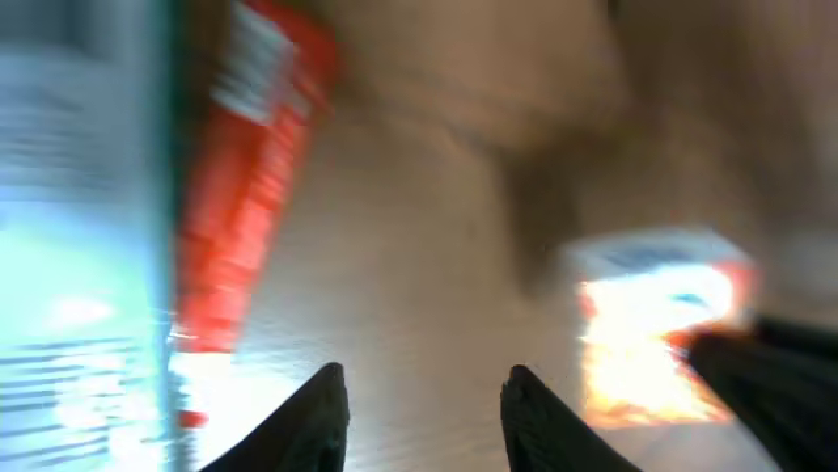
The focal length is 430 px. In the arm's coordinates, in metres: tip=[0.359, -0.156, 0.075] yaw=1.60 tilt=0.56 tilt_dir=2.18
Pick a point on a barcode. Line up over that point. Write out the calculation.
Barcode: at (50, 24)
Spot straight below the gripper: (318, 289)
Gap right in the picture ≈ -0.073 m
Gap up in the picture ≈ 0.084 m
Picture right, in the arm's axes = (cos(yaw), sin(yaw)) = (cos(1.60), sin(1.60)) = (-0.029, 1.000)
Picture up, in the arm's axes = (-sin(yaw), cos(yaw)) = (-1.000, -0.029)
Move = gap right * picture right + gap up * picture up = -0.073 * (-0.029, 1.000) + 0.084 * (-1.000, -0.029) = (-0.082, -0.075) m
New position = tip + move = (0.359, -0.156) + (-0.082, -0.075) = (0.277, -0.231) m
Length of the move = sqrt((-0.082)^2 + (-0.075)^2) = 0.111 m
Lined up to begin with (within 0.02 m)? 0.111 >= 0.02, so no
